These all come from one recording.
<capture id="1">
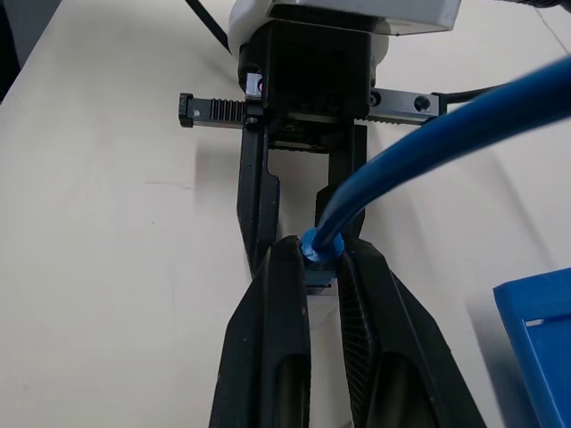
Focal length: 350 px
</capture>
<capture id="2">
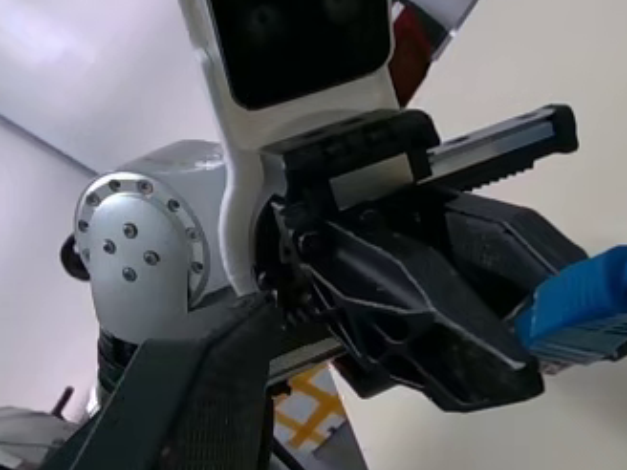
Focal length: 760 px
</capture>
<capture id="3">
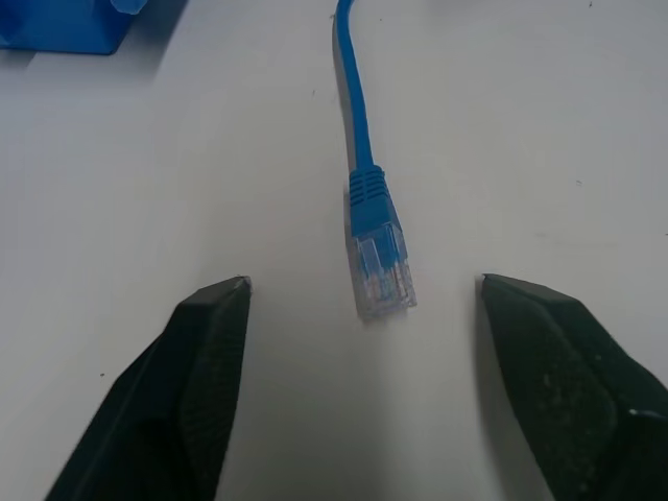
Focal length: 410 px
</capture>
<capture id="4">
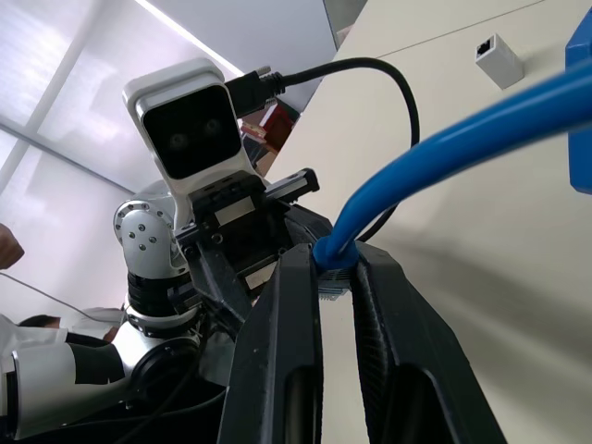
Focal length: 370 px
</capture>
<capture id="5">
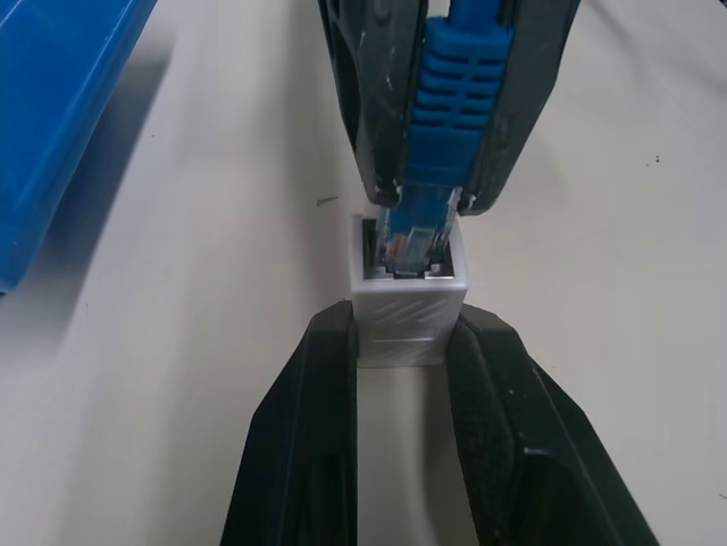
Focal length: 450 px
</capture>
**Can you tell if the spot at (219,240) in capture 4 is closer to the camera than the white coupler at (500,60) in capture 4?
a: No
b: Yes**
b

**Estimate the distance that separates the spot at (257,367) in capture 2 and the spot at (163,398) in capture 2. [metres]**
0.023 m

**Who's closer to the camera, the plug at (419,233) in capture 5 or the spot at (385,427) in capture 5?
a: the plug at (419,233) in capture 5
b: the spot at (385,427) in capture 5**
a

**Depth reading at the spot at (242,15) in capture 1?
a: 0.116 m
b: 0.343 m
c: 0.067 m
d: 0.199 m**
a

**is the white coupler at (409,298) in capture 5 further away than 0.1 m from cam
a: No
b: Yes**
a

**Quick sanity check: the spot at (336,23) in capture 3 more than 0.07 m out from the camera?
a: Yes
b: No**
a

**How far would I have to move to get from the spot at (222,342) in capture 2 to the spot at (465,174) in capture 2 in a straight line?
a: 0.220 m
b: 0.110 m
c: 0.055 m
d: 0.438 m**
b

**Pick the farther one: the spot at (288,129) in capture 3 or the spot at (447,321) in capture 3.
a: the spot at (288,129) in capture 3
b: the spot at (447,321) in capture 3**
a

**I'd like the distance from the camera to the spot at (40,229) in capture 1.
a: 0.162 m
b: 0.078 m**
a

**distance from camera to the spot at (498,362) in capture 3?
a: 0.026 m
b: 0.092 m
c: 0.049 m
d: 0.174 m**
b

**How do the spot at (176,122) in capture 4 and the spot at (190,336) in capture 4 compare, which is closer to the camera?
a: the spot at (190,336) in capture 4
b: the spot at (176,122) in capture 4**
b

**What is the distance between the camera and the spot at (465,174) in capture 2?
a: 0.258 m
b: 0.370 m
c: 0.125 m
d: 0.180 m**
d

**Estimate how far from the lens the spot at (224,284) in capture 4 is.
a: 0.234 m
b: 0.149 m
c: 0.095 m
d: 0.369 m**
b

